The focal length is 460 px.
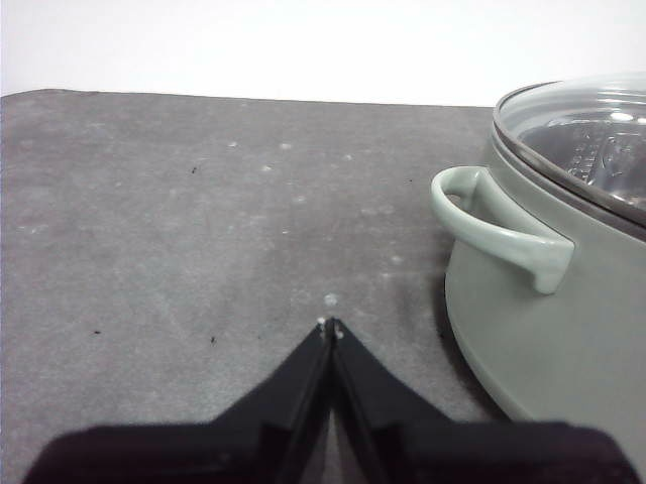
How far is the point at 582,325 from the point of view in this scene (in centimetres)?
17.5

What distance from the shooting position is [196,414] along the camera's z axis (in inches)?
9.46

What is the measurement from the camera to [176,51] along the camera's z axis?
2.240 ft

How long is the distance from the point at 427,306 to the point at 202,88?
0.551m

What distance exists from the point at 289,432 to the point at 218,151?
1.631 feet

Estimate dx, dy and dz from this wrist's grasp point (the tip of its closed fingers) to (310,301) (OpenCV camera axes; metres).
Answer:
(-0.014, 0.015, 0.187)

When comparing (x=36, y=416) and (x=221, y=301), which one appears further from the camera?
(x=221, y=301)

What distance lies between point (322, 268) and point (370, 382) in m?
0.260

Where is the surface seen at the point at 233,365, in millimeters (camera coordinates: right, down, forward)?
(-57, 72, 269)

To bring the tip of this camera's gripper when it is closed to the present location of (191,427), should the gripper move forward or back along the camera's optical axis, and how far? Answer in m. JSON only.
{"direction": "back", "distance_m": 0.076}

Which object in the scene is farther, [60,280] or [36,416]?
[60,280]

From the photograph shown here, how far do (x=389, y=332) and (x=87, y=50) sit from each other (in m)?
0.651

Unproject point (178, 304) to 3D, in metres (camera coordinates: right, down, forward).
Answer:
(-0.103, 0.042, 0.311)

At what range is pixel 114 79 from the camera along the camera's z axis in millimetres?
703

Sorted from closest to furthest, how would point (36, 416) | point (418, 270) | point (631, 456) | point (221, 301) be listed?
1. point (631, 456)
2. point (36, 416)
3. point (221, 301)
4. point (418, 270)

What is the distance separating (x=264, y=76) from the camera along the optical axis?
2.306ft

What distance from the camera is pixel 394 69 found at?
2.302 feet

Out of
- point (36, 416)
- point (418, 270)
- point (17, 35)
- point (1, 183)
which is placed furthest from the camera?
point (17, 35)

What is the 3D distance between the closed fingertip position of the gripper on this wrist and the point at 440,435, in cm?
7.9

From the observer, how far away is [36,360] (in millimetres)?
266

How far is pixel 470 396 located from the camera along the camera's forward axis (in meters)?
0.258

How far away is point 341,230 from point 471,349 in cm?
18.3

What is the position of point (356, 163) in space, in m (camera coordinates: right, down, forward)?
(0.030, -0.090, 0.523)

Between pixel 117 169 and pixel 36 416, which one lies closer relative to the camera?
pixel 36 416

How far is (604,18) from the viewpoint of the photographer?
0.665 meters

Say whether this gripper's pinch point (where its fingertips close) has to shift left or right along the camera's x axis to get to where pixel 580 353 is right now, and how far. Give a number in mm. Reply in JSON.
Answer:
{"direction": "right", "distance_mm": 97}

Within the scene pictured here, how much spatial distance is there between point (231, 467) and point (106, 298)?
0.974 feet
